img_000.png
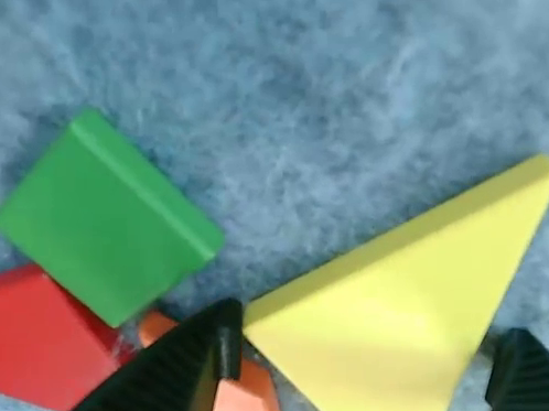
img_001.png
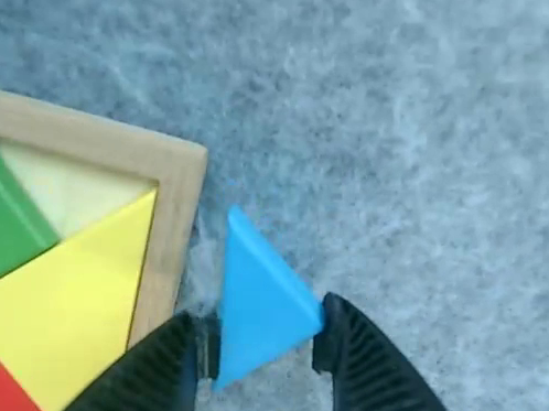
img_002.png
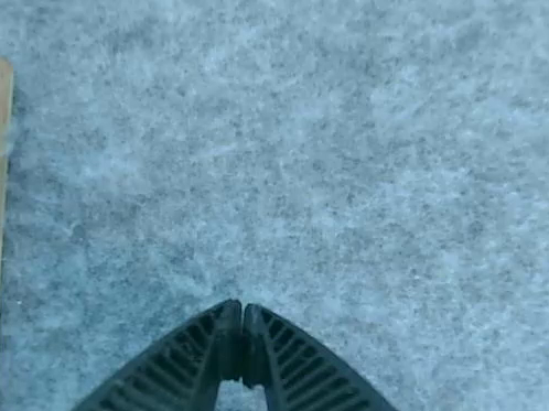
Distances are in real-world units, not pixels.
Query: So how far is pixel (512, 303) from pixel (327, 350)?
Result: 59 millimetres.
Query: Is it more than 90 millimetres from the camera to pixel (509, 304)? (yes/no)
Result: Yes.
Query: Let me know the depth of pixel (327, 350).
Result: 104 millimetres.
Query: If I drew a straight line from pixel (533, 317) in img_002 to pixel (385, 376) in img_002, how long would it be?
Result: 42 millimetres.
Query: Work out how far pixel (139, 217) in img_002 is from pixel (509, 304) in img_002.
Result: 105 millimetres.
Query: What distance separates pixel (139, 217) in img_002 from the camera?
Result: 144 millimetres.
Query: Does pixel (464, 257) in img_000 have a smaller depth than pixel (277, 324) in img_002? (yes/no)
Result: Yes.
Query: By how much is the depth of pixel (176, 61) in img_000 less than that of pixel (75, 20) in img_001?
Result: 39 millimetres.
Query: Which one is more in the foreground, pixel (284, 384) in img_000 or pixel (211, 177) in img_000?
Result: Pixel (211, 177) in img_000.
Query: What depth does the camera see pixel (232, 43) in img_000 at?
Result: 84 millimetres.
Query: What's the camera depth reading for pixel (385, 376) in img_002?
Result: 131 millimetres.
